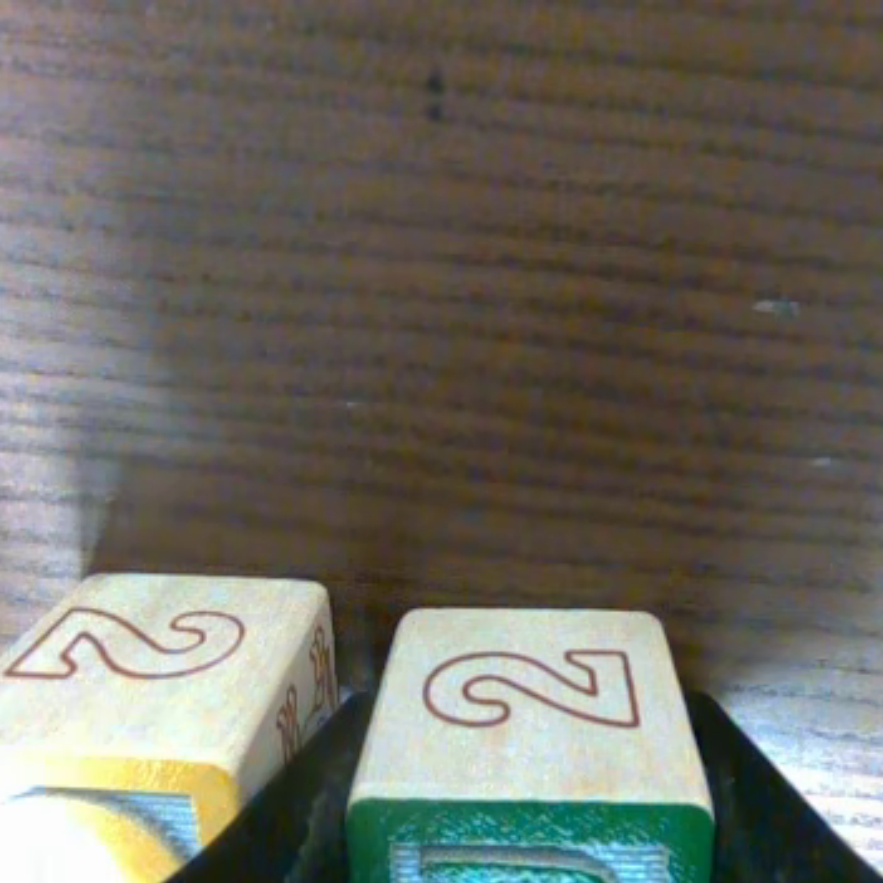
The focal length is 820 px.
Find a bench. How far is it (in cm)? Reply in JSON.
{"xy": [710, 303], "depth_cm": 8.1}
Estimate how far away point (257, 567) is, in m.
0.092
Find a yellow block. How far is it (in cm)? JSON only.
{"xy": [119, 730], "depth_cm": 6.9}
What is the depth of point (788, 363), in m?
0.082
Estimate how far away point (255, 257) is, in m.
0.080
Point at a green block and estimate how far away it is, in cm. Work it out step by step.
Pixel: (529, 755)
Endpoints: (363, 757), (700, 757)
Size in the image = 700 - 363 = 337 px
Physical size: about 3.0 cm
Depth = focal length * physical size / size in the image = 820 * 3.0 / 337 = 7.3 cm
